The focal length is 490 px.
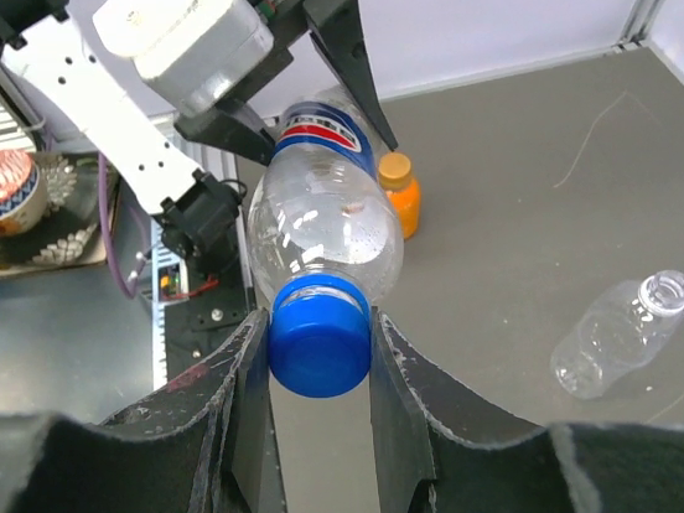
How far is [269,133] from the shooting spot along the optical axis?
268 millimetres

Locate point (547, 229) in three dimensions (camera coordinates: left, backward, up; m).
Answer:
(-0.268, -0.636, 0.035)

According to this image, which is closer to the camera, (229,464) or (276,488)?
(229,464)

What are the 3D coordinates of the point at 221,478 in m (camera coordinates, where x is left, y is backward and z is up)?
(0.019, -0.075, -0.035)

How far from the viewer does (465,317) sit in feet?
1.898

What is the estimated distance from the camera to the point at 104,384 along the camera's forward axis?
0.557 metres

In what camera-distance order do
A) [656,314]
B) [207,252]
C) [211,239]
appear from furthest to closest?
[207,252]
[211,239]
[656,314]

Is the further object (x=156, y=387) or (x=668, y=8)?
(x=668, y=8)

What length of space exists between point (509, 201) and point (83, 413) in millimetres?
592

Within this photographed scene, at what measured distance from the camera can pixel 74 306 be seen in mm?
615

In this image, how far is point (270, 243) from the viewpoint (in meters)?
0.168

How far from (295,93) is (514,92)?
1.177 ft

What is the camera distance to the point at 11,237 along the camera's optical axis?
2.097 feet

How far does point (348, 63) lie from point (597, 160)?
0.582m

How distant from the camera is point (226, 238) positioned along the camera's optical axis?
596mm

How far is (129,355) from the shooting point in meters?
0.575

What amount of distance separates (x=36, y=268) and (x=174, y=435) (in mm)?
674

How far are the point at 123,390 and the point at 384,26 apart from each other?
0.642 meters

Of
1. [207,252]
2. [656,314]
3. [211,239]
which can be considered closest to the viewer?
[656,314]

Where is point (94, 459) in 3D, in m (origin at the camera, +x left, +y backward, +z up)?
(0.021, -0.040, -0.017)

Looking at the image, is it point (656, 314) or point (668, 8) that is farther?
point (668, 8)

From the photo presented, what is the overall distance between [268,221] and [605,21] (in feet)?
3.016

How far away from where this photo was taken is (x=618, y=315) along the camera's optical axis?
0.400 meters
